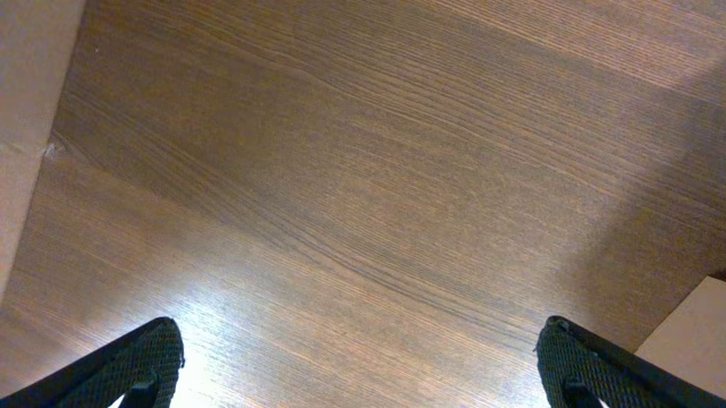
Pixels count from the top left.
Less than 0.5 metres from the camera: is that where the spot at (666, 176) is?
Yes.

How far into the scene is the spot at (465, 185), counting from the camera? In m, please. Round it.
0.35

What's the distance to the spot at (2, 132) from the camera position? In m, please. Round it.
0.42

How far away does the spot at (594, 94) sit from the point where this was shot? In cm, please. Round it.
33

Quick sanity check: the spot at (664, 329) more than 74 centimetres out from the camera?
No.

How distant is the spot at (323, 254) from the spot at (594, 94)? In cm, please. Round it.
30

